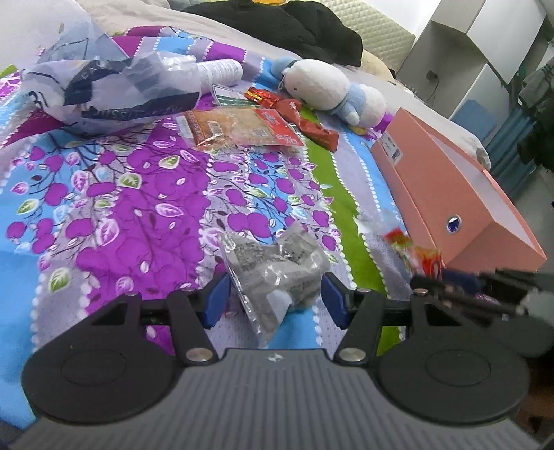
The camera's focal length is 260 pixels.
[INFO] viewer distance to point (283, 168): 31.4 centimetres
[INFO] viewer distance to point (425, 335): 6.1 centimetres
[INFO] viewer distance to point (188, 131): 28.8 centimetres
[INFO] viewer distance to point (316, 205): 29.1 centimetres
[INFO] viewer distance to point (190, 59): 22.3 centimetres
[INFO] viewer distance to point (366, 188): 37.2 centimetres
